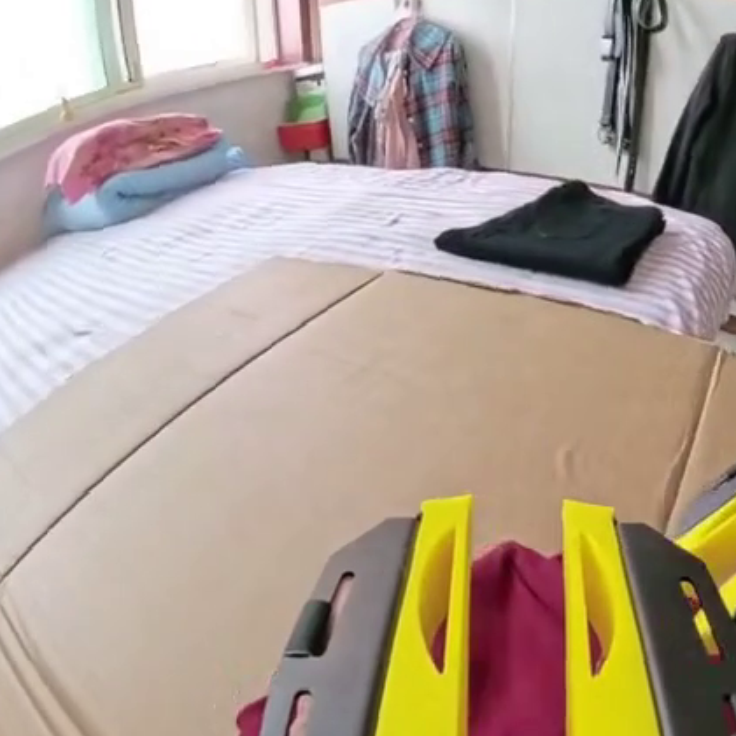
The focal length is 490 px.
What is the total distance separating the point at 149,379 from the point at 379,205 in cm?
93.4

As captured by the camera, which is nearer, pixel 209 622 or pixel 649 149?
pixel 209 622

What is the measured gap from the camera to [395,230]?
4.166 feet

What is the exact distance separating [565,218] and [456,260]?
1.010 ft

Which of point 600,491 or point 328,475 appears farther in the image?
point 328,475

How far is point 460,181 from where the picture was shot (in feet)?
5.344

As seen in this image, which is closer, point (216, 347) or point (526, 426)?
point (526, 426)

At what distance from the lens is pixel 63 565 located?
19.10 inches

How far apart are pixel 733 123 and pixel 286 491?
2197 mm

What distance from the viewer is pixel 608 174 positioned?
7.290 ft

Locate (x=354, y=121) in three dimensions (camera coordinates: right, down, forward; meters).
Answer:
(-0.138, -1.427, 2.810)

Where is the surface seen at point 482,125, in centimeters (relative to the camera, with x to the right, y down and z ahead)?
(53.6, -133.6, 255.1)

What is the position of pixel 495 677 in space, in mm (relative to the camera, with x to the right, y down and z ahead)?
(76, 199, 271)

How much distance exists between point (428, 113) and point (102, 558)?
2577 mm

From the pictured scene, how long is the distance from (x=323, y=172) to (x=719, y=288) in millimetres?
1603

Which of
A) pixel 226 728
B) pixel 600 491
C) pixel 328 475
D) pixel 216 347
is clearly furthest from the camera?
pixel 216 347

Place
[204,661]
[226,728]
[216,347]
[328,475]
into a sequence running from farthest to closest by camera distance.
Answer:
1. [216,347]
2. [328,475]
3. [204,661]
4. [226,728]

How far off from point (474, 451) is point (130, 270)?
4.223ft

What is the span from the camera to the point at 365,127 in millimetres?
2754

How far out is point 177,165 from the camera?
7.289 ft

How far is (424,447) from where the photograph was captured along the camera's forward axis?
525 mm

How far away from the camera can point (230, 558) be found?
44.5 cm

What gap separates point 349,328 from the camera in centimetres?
79.6
